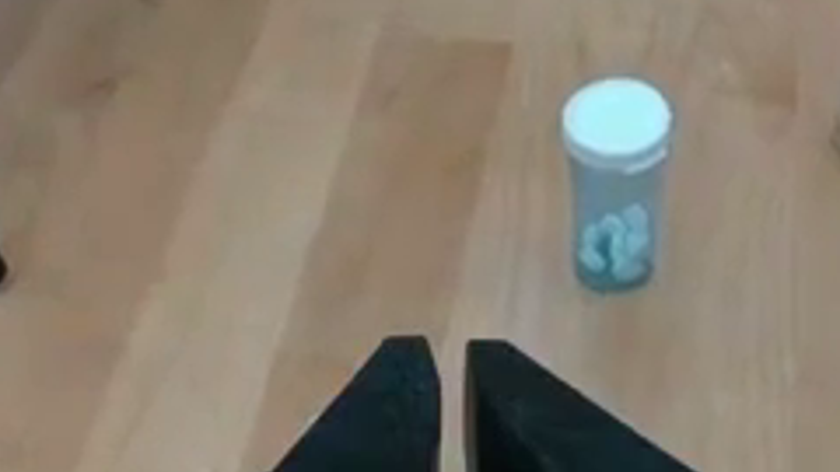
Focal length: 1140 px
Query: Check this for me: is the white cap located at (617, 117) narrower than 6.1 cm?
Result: Yep.
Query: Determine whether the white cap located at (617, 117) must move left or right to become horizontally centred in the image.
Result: Left.
